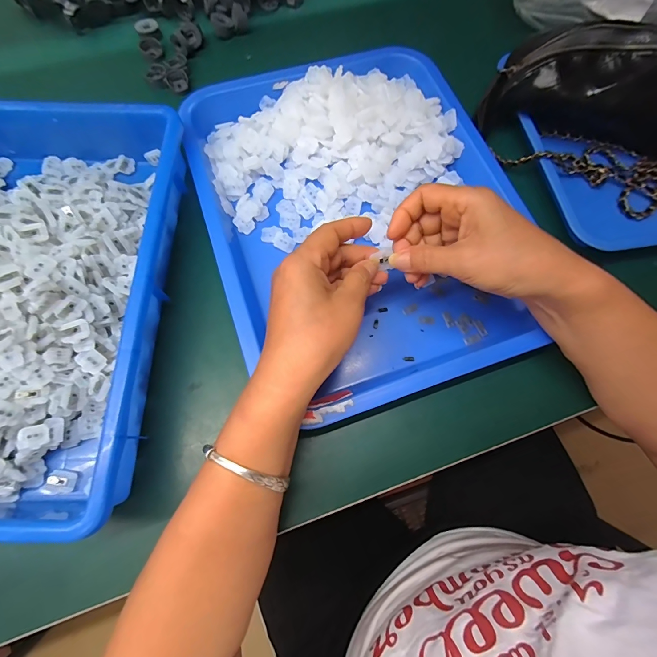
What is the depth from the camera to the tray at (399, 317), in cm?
34.5
